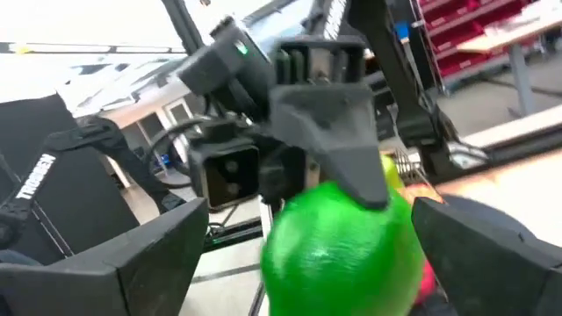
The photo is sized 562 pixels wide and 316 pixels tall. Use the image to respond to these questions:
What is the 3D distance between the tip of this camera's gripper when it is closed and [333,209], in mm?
10

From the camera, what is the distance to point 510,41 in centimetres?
185.7

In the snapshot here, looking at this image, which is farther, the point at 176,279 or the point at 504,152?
the point at 504,152

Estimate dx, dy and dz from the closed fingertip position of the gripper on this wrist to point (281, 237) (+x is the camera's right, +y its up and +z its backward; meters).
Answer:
(-0.011, -0.013, -0.006)

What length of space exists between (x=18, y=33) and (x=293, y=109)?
11.208ft

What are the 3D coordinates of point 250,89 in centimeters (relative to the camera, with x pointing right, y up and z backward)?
(-2.6, 5.8, -23.5)

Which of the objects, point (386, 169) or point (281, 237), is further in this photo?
point (386, 169)

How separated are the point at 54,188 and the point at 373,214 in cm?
211.2

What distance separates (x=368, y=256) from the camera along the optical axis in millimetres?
102

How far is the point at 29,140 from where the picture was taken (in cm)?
163.5

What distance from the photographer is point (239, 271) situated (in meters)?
2.071

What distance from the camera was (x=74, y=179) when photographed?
1804mm

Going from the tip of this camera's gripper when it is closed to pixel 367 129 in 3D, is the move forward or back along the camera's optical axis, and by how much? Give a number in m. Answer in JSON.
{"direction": "forward", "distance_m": 0.032}

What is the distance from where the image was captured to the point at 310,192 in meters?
0.125

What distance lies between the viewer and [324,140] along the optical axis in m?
0.134

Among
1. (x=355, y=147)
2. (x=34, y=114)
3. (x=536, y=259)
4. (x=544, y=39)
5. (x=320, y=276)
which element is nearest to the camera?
(x=536, y=259)

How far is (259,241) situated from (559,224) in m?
0.531

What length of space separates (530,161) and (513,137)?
88 millimetres

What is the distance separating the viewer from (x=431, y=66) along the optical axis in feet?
11.555

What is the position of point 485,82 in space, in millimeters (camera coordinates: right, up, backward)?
(2450, 923, -3382)

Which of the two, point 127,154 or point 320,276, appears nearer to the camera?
point 320,276

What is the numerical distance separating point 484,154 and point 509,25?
7.151ft

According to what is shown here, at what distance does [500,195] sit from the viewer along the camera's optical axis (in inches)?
17.76

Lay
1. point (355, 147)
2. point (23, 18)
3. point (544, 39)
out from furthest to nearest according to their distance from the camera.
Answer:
point (544, 39) > point (23, 18) > point (355, 147)

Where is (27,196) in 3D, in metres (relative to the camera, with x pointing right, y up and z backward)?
(-0.494, -0.071, -0.544)

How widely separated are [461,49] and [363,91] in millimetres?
2813

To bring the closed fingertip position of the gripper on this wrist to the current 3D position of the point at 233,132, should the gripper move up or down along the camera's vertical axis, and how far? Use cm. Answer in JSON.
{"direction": "up", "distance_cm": 3.7}
